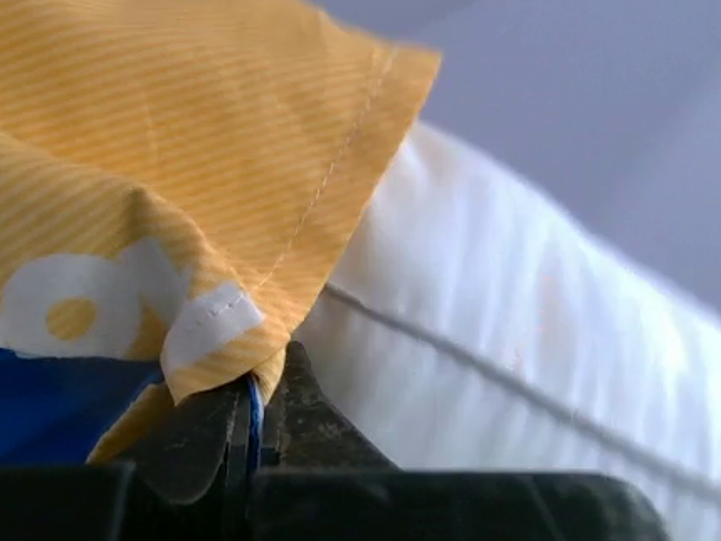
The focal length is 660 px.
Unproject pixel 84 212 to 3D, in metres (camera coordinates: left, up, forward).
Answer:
(0.064, 0.013, 0.145)

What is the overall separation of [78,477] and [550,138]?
94.0 cm

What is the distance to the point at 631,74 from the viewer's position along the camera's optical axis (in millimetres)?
911

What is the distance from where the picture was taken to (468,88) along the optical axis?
0.929 meters

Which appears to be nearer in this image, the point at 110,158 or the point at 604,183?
the point at 110,158

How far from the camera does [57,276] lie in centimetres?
14.4

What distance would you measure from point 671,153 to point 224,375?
91.2 centimetres

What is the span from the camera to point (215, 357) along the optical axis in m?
0.116

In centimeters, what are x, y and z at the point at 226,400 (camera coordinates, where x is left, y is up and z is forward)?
(2.1, -2.0, 10.0)

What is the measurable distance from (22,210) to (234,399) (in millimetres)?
78

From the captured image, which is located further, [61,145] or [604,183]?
[604,183]

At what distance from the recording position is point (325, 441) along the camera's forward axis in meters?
0.085

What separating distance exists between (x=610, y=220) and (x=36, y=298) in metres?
0.853

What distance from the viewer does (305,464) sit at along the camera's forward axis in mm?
77

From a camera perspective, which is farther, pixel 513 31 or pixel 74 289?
pixel 513 31

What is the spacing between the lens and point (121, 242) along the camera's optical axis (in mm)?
145

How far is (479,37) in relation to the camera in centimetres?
92.9
